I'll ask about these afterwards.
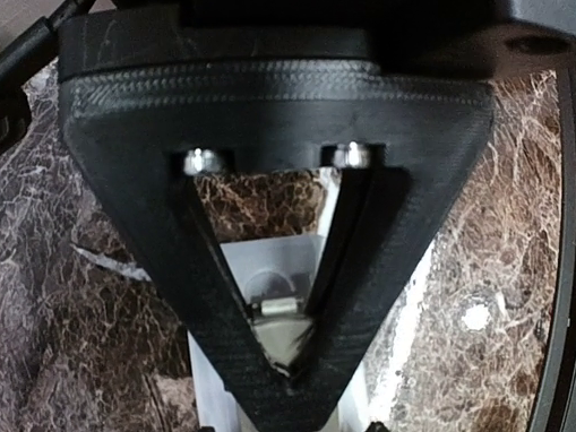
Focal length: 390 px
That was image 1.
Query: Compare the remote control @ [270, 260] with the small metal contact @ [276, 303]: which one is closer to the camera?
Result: The small metal contact.
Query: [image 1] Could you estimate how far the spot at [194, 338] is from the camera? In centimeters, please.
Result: 6.7 centimeters.
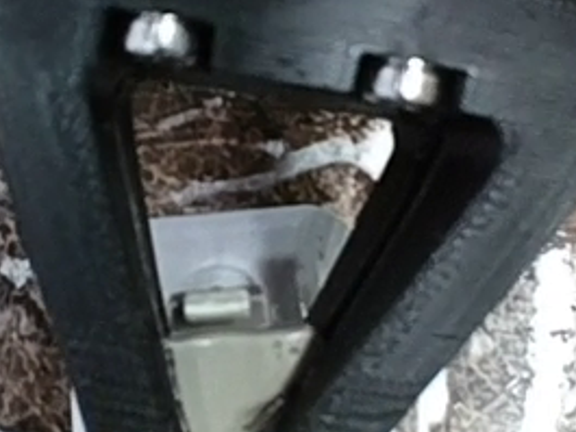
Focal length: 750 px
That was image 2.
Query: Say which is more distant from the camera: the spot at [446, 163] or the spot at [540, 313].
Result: The spot at [540, 313].
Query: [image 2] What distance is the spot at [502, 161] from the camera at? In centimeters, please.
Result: 6.4 centimeters.
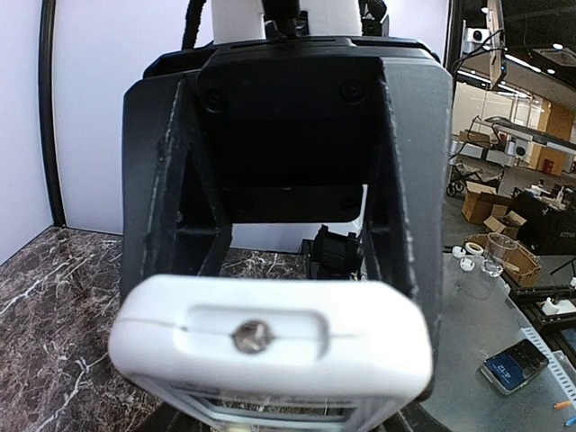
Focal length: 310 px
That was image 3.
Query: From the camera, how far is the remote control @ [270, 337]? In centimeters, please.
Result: 3.5 centimeters.
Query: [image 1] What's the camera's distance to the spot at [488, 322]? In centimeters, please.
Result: 12.5 centimeters.
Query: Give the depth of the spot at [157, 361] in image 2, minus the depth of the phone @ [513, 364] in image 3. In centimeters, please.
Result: -31.4 centimeters.
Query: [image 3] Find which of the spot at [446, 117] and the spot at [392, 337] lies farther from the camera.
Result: The spot at [446, 117].
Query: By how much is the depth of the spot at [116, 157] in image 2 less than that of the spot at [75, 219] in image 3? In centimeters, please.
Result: 72.9 centimeters.
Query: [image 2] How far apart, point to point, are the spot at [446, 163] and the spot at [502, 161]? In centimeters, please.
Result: 0.7 centimeters.
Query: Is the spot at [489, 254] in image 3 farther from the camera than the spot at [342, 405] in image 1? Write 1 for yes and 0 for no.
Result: 1
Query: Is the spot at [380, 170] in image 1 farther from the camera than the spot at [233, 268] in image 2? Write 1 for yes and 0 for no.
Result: 0
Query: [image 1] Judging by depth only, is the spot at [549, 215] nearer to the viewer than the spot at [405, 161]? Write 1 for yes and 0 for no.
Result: 0
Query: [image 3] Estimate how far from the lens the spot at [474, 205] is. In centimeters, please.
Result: 306.4 centimeters.
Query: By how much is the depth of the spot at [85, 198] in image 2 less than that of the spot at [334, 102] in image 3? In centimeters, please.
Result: 2.0 centimeters.
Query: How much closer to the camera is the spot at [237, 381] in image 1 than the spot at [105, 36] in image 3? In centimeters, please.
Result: 51.9 centimeters.
